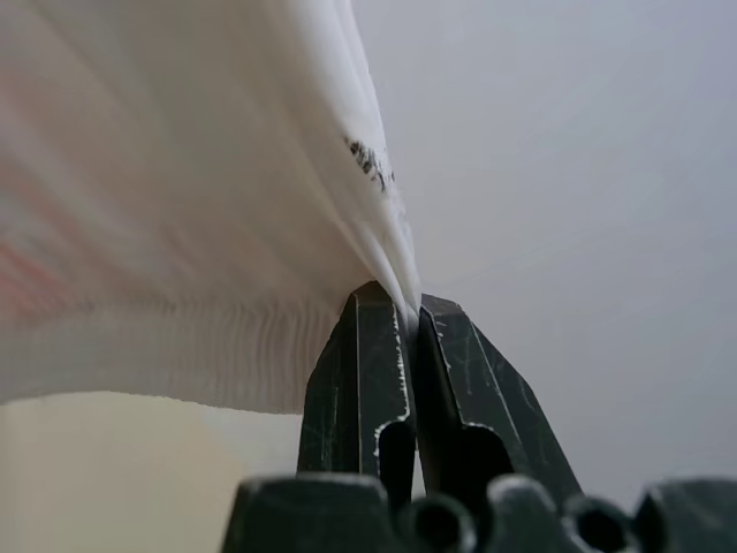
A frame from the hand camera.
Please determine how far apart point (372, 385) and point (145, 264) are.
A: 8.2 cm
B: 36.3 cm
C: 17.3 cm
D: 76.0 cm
A
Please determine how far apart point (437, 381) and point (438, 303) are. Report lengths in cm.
1.4 cm.
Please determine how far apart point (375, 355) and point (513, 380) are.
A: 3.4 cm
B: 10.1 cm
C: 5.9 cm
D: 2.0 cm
D
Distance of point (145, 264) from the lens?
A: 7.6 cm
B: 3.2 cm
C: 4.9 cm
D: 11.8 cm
D
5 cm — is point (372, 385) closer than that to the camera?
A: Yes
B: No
B
